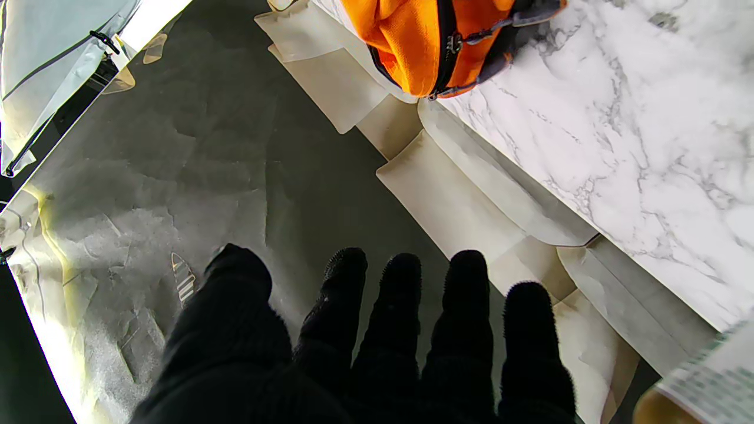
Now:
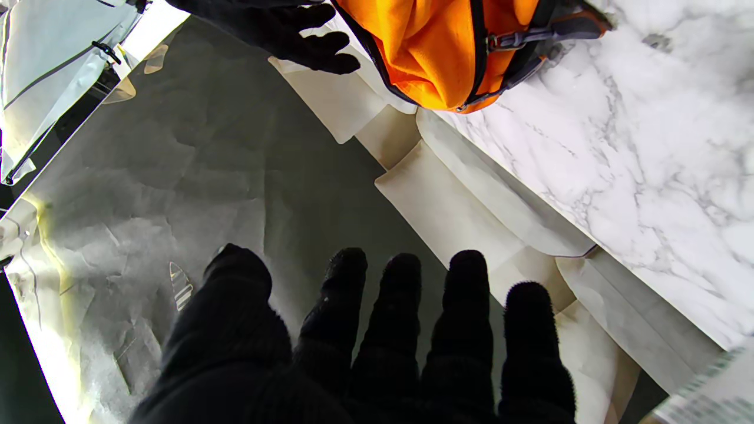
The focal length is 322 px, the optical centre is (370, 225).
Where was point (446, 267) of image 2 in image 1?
[447, 261]
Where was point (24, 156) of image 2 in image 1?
[24, 148]
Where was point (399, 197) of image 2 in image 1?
[401, 187]
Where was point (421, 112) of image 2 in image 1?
[423, 102]
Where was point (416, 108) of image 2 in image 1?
[417, 98]
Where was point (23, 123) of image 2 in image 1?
[22, 114]
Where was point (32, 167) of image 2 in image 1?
[32, 159]
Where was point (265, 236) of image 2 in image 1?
[267, 227]
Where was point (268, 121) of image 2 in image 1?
[268, 111]
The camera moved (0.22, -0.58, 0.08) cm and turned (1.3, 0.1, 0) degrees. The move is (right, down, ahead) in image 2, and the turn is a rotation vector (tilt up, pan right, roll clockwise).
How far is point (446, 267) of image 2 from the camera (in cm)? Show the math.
Match in image 1: (447, 261)
Lens distortion: small
With the camera's turn undone = (447, 261) rotated by (-1.3, -0.1, 0) degrees = (447, 268)
Parallax in x = 447 - 446 = 1 px, too small to triangulate
Depth ≈ 64.9 cm
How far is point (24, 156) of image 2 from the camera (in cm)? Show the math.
Match in image 1: (24, 148)
Lens distortion: too large to triangulate
Depth ≈ 124.6 cm
